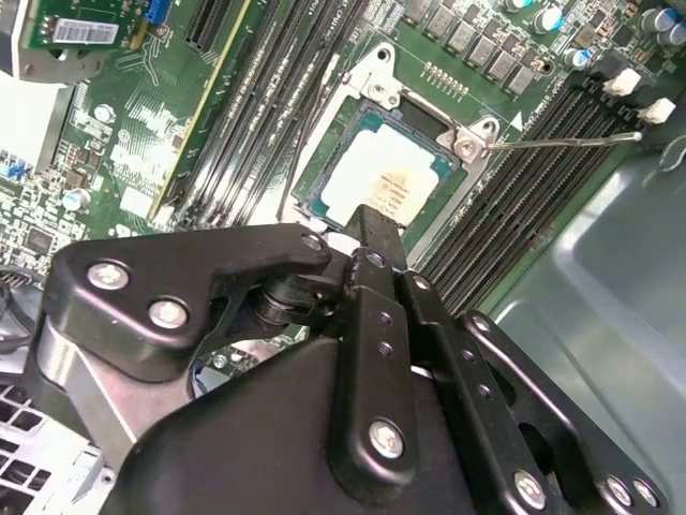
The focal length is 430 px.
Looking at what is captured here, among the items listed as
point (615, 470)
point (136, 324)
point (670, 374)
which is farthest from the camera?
point (670, 374)

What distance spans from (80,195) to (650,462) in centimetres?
24.7

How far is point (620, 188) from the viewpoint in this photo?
198 mm

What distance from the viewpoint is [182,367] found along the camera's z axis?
69 mm

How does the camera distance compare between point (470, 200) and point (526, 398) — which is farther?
point (470, 200)

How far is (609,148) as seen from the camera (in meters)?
0.19

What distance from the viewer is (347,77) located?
0.18 m

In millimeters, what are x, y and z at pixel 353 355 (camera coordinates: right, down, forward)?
(2, 18, 76)

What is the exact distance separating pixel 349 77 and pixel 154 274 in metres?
0.14

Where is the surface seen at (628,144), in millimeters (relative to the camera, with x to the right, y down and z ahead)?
(131, -51, 192)

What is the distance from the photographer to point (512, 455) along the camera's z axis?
7.1 centimetres

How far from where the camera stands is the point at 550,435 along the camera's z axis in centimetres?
9.8

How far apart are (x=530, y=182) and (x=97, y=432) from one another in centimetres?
19.2

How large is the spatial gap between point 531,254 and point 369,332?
16.3 cm

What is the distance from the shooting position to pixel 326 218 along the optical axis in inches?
8.10

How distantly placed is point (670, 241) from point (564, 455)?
4.50 inches

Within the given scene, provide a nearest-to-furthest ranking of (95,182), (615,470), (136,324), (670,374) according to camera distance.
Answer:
1. (136,324)
2. (615,470)
3. (670,374)
4. (95,182)

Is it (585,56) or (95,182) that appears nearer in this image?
(585,56)

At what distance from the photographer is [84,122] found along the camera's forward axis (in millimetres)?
190

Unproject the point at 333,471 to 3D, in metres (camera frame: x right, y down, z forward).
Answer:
(-0.001, 0.031, 0.060)

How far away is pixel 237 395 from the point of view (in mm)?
65

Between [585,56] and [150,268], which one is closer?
[150,268]

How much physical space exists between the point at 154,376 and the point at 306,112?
5.79 inches
